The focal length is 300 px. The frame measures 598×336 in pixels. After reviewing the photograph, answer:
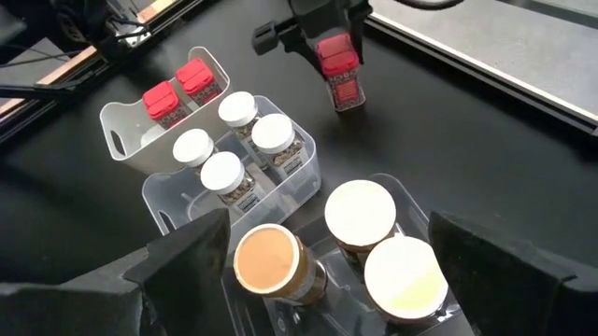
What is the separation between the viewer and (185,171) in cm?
40.2

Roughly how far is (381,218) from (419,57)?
0.328 m

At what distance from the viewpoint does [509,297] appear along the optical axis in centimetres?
7.0

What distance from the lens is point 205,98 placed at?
0.450 m

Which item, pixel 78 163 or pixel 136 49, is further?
pixel 136 49

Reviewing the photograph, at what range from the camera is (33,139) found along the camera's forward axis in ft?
2.075

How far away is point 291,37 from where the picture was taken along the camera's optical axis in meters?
0.370

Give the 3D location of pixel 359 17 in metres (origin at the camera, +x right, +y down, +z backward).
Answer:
(0.068, -0.182, -0.359)

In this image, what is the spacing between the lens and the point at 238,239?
1.099ft

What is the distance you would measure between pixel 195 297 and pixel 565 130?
435 mm

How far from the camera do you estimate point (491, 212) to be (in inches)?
12.89

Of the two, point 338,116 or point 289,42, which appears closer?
point 289,42

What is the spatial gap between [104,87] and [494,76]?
2.424 feet

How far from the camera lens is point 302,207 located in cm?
39.3

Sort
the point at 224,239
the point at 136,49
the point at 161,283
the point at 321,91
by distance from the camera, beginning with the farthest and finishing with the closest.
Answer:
the point at 136,49, the point at 321,91, the point at 224,239, the point at 161,283

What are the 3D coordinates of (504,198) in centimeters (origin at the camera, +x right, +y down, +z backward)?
(22.3, 3.2, -33.1)

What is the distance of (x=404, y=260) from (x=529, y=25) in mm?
1844

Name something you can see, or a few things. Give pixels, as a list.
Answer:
- clear plastic trays (291, 191)
